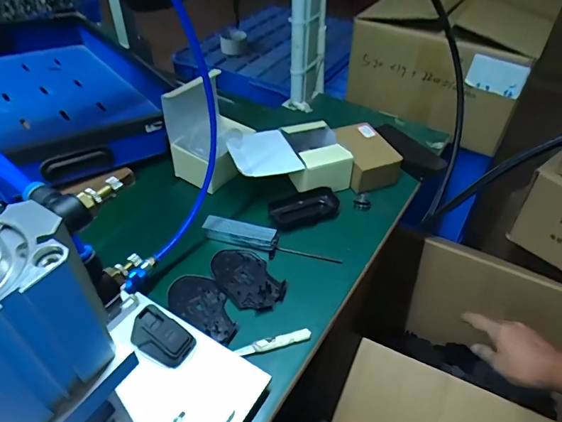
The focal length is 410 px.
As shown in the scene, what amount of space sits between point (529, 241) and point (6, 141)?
120.4cm

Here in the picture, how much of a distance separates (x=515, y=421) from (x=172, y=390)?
1.606 ft

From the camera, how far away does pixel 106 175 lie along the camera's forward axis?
0.697 meters

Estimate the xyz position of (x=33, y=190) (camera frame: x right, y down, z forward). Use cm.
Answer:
(-11.5, -0.9, 19.3)

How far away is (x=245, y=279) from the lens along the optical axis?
566mm

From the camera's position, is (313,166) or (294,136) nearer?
(313,166)

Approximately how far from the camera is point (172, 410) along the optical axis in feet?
1.339

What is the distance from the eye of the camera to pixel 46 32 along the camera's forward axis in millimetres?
1061

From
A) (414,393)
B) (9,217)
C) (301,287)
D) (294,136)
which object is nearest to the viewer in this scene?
(9,217)

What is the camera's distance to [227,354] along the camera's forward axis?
0.464 metres

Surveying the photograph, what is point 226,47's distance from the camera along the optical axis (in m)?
1.251

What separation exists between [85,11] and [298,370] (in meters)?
2.100

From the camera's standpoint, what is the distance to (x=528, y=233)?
106.4cm

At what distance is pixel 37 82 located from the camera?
0.924 metres

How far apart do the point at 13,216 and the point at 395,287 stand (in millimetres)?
911

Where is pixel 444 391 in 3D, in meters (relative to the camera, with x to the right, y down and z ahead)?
(0.254, 0.280, 0.643)

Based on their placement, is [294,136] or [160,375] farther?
[294,136]

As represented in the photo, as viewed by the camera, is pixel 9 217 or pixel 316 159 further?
pixel 316 159

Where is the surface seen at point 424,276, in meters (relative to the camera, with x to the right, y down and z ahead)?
(0.336, 0.152, 0.970)

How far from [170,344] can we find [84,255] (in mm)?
262

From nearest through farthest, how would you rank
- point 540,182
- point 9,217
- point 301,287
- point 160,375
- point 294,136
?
point 9,217 → point 160,375 → point 301,287 → point 294,136 → point 540,182

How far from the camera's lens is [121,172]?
0.706 metres

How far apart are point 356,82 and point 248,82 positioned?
11.91 inches
